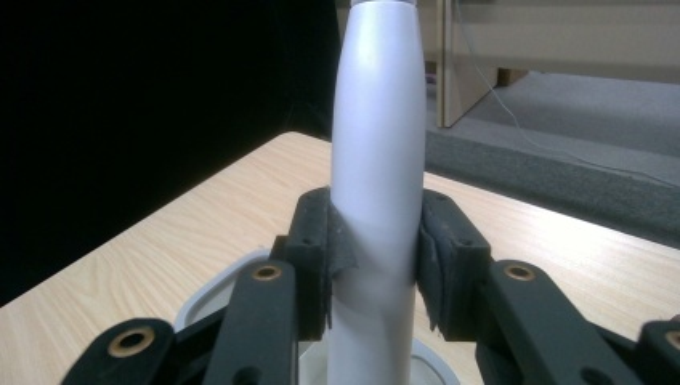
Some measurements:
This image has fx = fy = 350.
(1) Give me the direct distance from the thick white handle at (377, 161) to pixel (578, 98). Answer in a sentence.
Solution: The actual distance between the thick white handle at (377, 161) and pixel (578, 98) is close to 205.8 centimetres.
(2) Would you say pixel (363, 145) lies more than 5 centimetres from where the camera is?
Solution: yes
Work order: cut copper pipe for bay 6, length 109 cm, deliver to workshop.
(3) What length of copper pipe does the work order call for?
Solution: 109 cm
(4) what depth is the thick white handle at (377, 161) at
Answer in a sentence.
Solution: In camera coordinates, the thick white handle at (377, 161) has a depth of 8.4 centimetres.
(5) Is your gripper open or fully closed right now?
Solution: It is partly open, with its jaws closed around an object between them.
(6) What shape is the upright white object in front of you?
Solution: A long, slightly tapered cylinder
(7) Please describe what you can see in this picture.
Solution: Two dark gripper jaws hold a smooth, upright white cylindrical object above a light wood-grain table, with a pale rounded container partly visible behind them and a grey floor beyond.
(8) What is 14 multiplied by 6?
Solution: 14 multiplied by 6 is 84.
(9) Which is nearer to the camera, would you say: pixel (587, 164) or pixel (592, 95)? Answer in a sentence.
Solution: In this photo, of pixel (587, 164) and pixel (592, 95), the one closer to the camera is pixel (587, 164).
